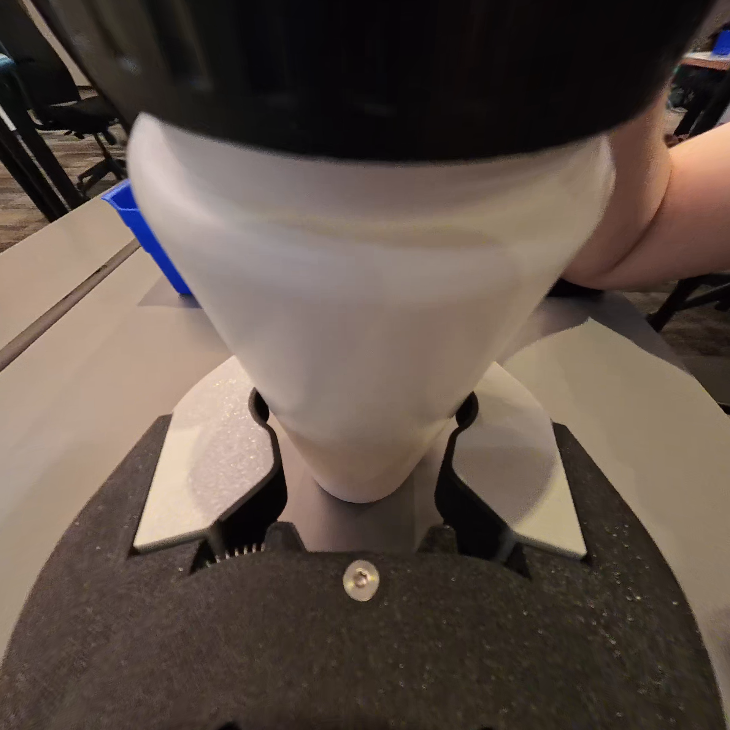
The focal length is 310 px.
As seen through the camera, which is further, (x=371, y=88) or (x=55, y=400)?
(x=55, y=400)

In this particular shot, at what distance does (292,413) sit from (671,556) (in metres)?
0.223

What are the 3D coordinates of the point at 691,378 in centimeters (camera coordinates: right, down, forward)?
(26.5, 1.1, 24.8)

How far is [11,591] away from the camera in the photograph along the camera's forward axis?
15.9cm

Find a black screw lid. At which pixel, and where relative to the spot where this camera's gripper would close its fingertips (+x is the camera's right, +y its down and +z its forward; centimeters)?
[355, 71], offset (0.0, -1.8, -11.7)

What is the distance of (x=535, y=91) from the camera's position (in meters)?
0.029

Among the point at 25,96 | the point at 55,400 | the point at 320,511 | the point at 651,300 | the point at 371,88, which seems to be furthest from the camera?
the point at 25,96

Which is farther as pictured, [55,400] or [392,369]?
[55,400]

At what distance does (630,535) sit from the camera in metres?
0.060

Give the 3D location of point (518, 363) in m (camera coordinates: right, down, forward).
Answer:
(0.131, -0.001, 0.262)

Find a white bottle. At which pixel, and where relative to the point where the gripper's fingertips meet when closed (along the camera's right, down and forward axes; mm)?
(363, 296), offset (1, -2, -103)

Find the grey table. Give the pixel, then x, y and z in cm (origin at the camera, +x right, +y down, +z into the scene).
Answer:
(99, 375), at (-22.4, 0.9, 25.8)

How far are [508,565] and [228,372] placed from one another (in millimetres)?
95

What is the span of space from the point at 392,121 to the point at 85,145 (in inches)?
204.44

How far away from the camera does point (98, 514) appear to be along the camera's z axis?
6.2cm

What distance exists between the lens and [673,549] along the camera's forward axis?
0.553 feet

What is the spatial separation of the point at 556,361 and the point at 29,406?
0.427 metres

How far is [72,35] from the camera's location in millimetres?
31

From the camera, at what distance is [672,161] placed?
228 millimetres

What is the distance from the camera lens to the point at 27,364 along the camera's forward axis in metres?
0.268
